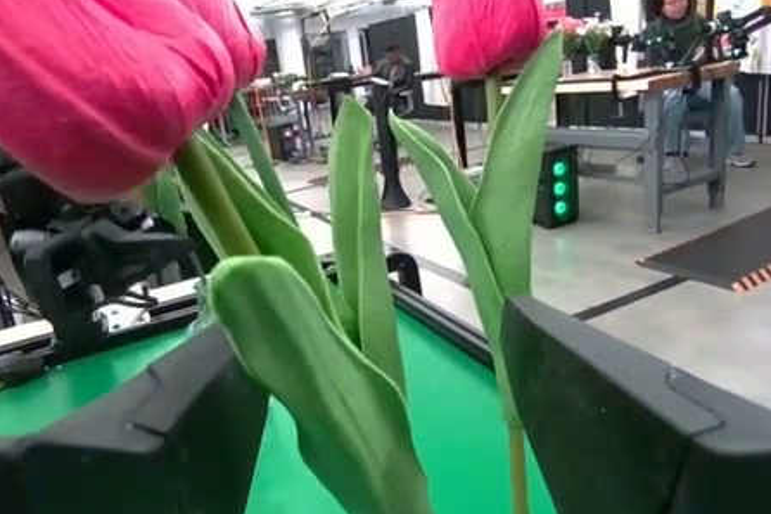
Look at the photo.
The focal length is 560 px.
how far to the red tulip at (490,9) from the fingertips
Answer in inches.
3.9in.

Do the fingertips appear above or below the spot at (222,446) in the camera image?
Above.

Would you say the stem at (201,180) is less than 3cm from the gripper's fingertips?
Nope.

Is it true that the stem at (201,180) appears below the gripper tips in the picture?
Nope.

